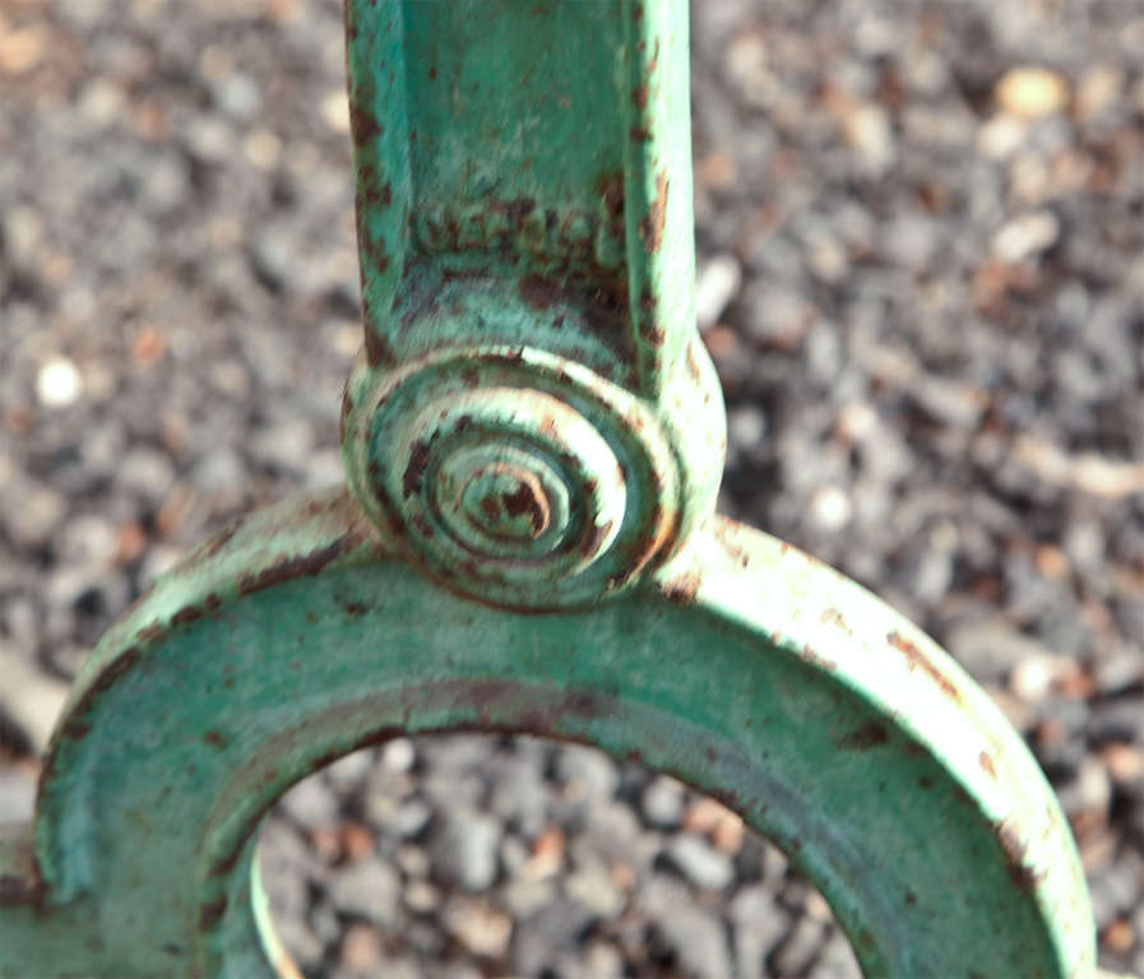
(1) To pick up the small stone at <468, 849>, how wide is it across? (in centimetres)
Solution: 1.1
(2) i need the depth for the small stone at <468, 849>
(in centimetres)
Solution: 41.9
